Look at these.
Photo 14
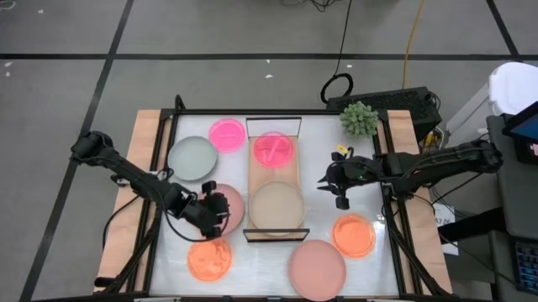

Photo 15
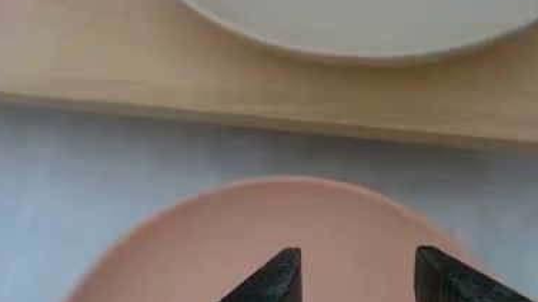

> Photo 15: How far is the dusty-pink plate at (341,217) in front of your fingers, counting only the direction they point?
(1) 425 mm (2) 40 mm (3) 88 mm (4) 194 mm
3
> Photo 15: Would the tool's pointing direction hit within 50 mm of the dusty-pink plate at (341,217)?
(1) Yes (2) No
1
